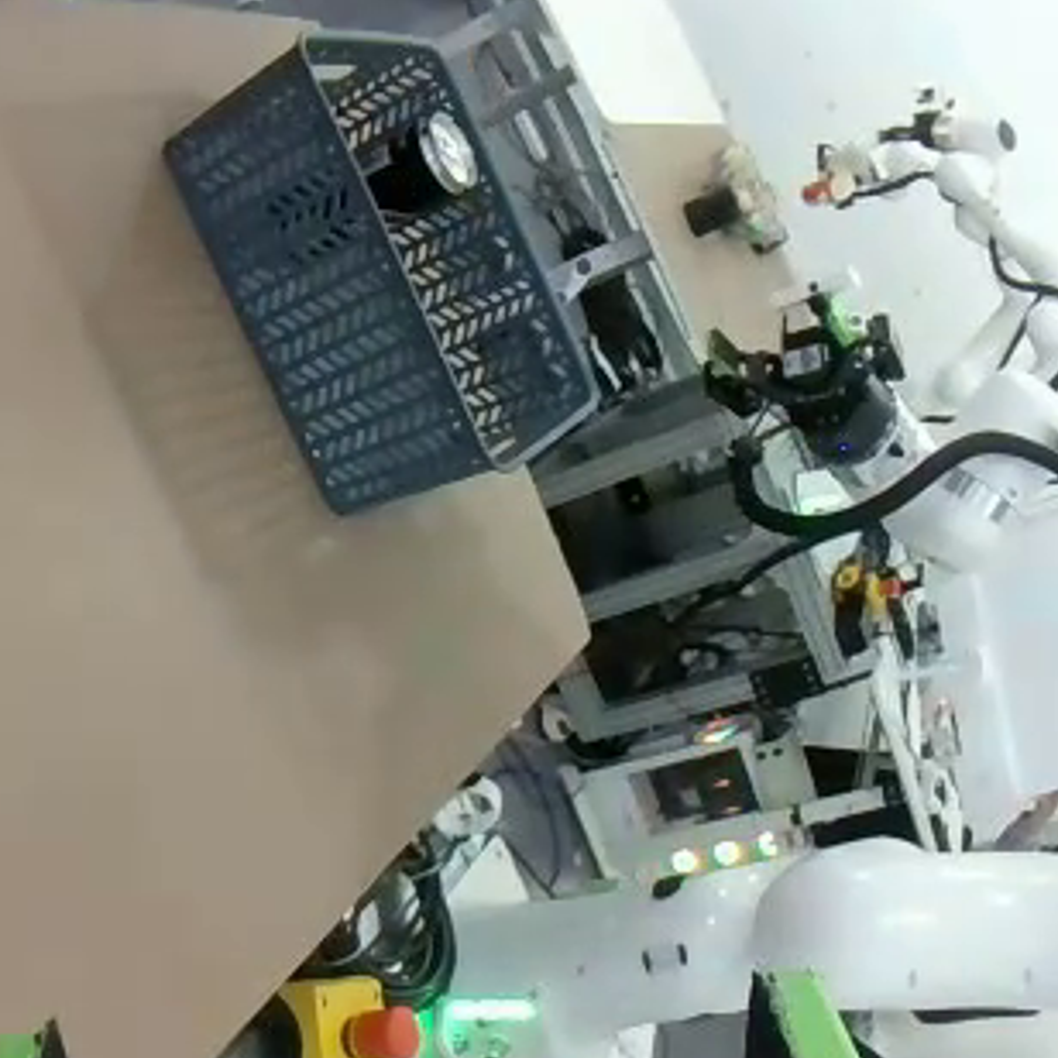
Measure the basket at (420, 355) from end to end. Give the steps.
Physical span ≈ 28.0 cm
Edges: (279, 58), (478, 473)
Apparent span = √((478 − 279)² + (473 − 58)²) = 460 px
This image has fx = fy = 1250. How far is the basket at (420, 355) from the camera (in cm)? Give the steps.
Distance = focal length × physical span / apparent span = 1250 × 28.0 / 460 = 76.1 cm
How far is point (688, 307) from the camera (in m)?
2.183
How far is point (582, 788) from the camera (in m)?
2.867
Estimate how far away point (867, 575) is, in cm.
246.7
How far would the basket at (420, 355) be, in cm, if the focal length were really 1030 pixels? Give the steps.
Distance = focal length × physical span / apparent span = 1030 × 28.0 / 460 = 62.7 cm
